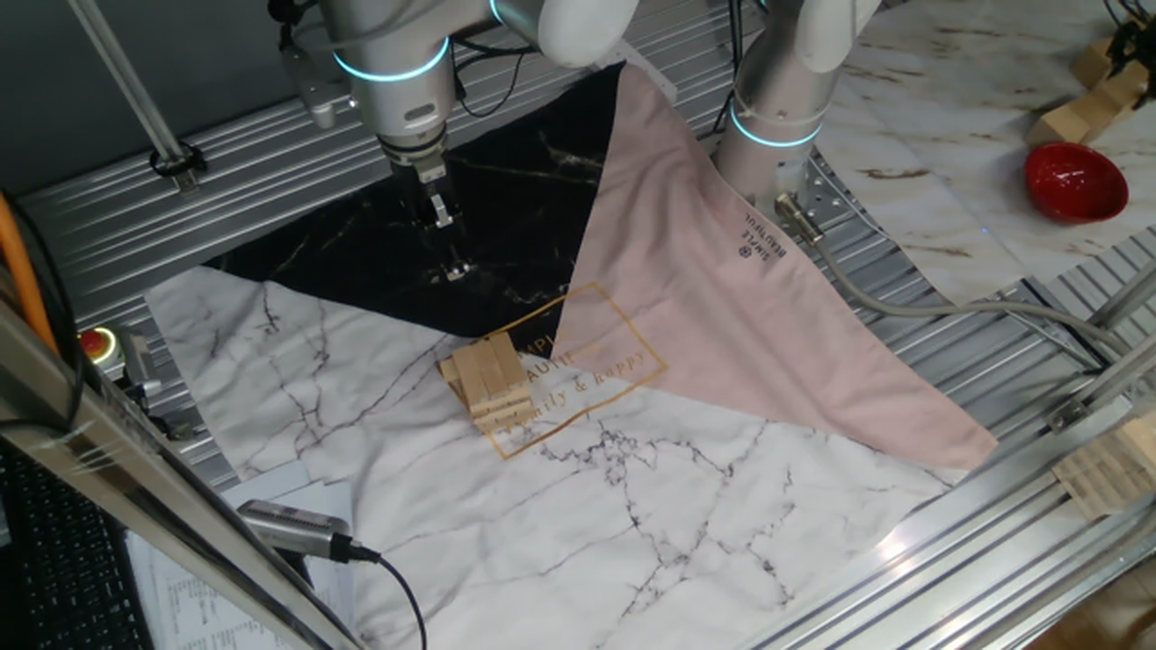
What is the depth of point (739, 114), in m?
1.107
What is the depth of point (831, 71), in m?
1.013
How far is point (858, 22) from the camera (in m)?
0.953
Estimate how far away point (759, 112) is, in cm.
107.3
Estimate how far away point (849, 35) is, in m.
0.965
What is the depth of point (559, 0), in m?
0.632
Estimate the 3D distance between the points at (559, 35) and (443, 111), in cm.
17.0
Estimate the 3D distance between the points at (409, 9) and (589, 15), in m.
0.143
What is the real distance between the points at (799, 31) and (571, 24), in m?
0.402
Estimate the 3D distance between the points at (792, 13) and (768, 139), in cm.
20.3
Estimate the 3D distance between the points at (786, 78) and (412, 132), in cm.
48.8
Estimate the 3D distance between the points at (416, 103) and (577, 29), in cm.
17.4
